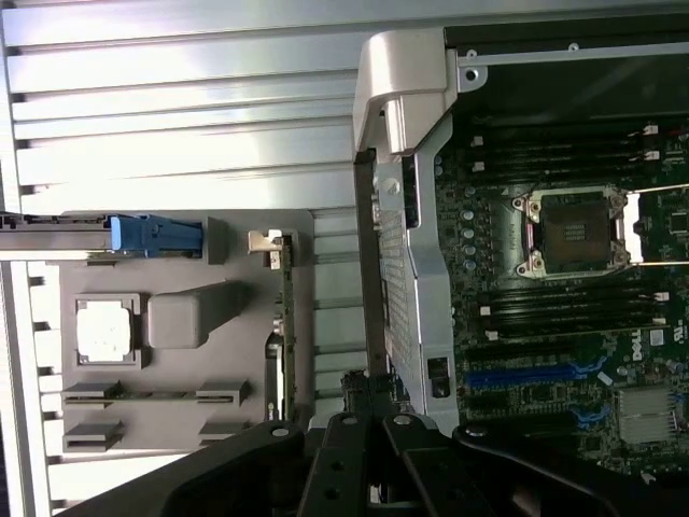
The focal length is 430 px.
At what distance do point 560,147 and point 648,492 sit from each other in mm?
331

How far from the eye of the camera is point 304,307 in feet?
1.208

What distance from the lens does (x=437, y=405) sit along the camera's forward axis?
205mm

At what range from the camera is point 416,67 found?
0.200m

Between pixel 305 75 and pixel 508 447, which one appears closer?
pixel 508 447

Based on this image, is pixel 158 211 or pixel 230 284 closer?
pixel 230 284

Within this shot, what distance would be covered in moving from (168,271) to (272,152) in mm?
137

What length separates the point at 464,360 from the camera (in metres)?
0.356

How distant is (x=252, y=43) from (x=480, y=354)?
12.99 inches

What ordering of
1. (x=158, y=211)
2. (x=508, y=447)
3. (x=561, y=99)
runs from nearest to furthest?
(x=508, y=447), (x=561, y=99), (x=158, y=211)

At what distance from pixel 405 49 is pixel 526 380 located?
0.282 metres

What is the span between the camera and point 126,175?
36.9 centimetres

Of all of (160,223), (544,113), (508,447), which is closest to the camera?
(508,447)

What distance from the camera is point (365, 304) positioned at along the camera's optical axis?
356 millimetres

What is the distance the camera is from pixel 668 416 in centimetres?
35.6

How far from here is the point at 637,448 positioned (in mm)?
360

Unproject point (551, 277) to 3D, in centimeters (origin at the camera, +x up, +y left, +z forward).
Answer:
(-1.1, -17.5, 35.3)

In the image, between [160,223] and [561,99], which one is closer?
[160,223]

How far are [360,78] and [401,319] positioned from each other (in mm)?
142

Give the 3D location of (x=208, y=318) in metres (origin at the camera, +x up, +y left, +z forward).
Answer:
(-0.032, 0.079, 0.247)

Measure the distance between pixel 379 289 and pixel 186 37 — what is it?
0.901 ft

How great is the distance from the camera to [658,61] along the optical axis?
226 mm

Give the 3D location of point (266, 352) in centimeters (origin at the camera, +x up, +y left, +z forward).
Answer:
(-6.2, 5.3, 29.4)
